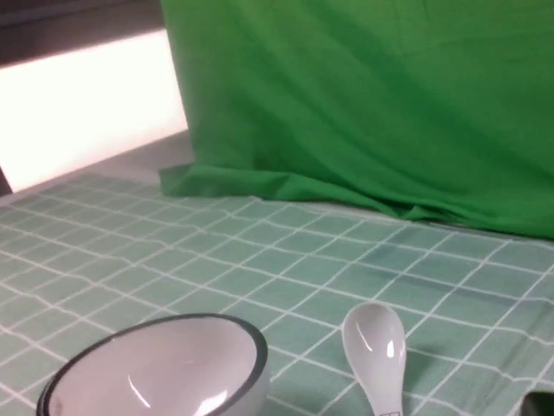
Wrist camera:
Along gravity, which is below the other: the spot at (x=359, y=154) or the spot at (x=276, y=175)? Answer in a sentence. The spot at (x=276, y=175) is lower.
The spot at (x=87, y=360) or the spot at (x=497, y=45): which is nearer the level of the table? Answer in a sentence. It's the spot at (x=87, y=360).
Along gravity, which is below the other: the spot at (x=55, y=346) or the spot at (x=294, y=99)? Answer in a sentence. The spot at (x=55, y=346) is lower.
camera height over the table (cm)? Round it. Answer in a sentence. The camera is at 24 cm.
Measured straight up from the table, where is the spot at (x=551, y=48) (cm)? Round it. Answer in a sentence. Its height is 14 cm.
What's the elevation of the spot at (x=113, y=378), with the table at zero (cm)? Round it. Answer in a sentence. Its height is 4 cm.
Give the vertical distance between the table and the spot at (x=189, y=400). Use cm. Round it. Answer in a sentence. Its height is 2 cm.
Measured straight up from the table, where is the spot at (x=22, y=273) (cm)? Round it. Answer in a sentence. Its height is 0 cm.
